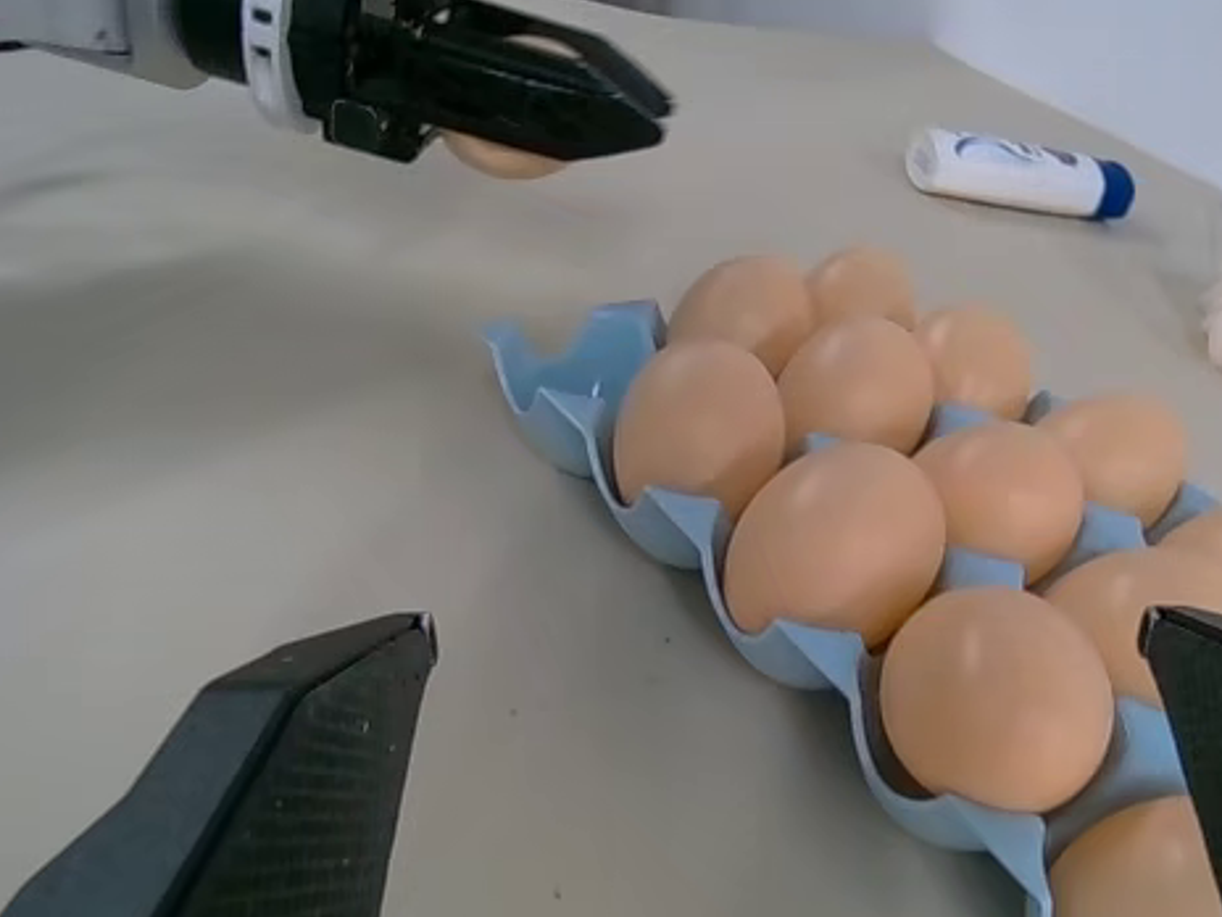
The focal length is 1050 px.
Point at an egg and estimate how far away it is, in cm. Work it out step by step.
Position in the image: (994, 683)
Edge pixels: (880, 699), (1112, 699)
Apparent size = 1112 − 880 = 232 px
Physical size ≈ 4.2 cm
Depth = focal length × physical size ÷ apparent size = 1050 × 4.2 ÷ 232 = 19.0 cm
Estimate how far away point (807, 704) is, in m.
0.237
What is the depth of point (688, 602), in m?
0.256
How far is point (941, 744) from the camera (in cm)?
18.9
